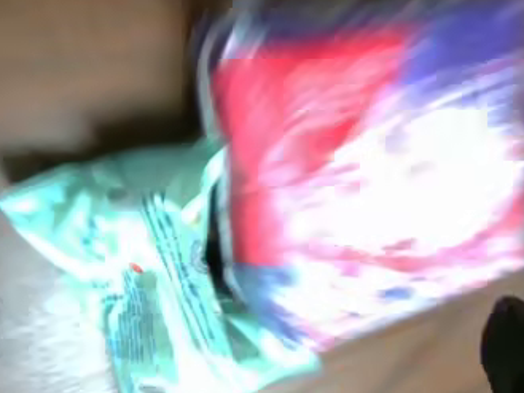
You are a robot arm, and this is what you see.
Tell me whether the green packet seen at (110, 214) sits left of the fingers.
Yes
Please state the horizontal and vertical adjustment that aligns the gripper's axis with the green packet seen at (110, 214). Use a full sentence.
The alignment correction needed for the green packet seen at (110, 214) in the end effector's frame is 41 millimetres left and 25 millimetres down.
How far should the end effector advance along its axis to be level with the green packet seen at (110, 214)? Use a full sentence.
The axial distance from the jaws to the green packet seen at (110, 214) is 73 millimetres.
